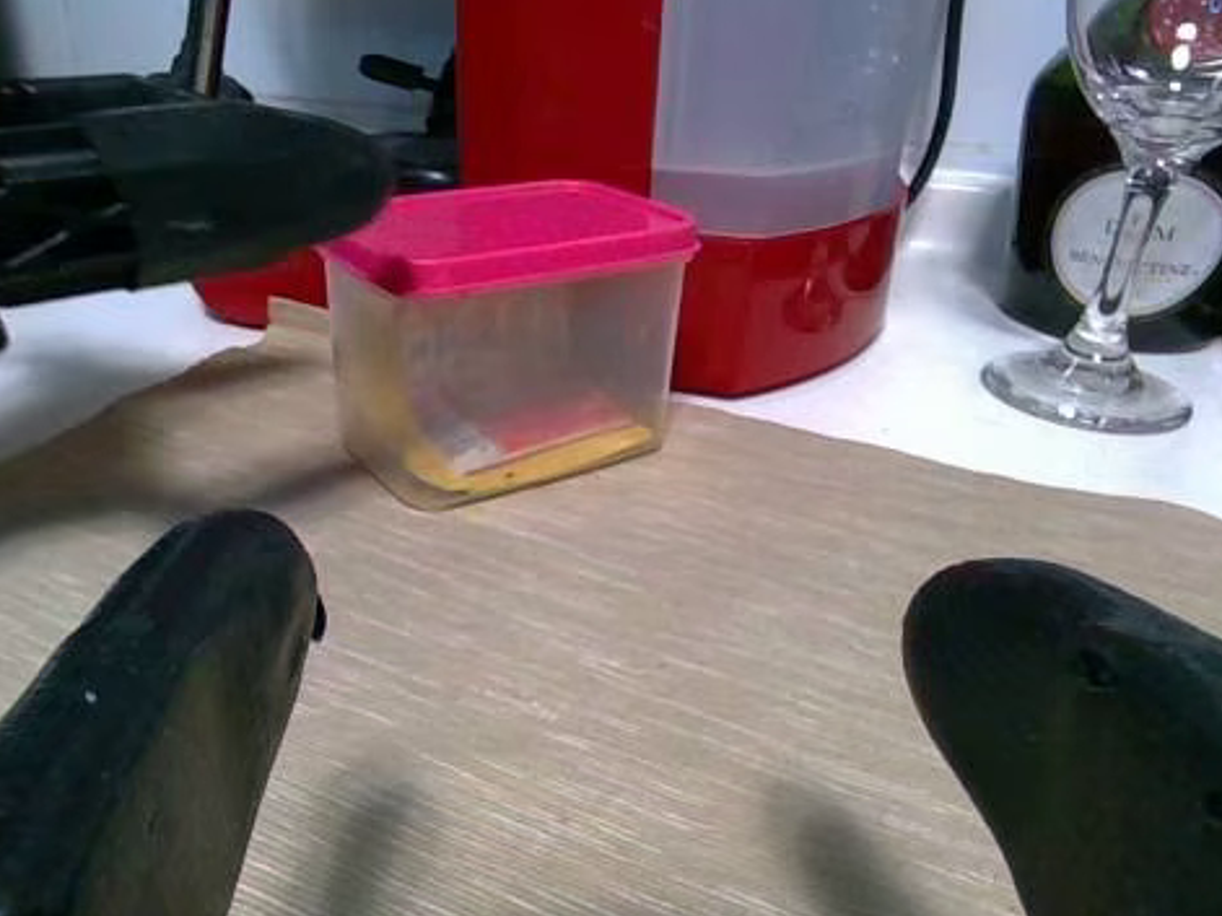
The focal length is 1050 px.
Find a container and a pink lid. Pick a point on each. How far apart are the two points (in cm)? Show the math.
Container: pixel (499, 315), depth ≈ 24.8 cm
Pink lid: pixel (527, 232), depth ≈ 26.1 cm
Difference in the image plane ≈ 2.4 cm
Depth difference = 26.1 − 24.8 = 1.3 cm
Straight-line distance = √(difference in the image plane² + depth difference²) = √(2.4² + 1.3²) = 2.7 cm
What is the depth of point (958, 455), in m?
0.319
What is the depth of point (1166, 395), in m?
0.353
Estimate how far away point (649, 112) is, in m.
0.314
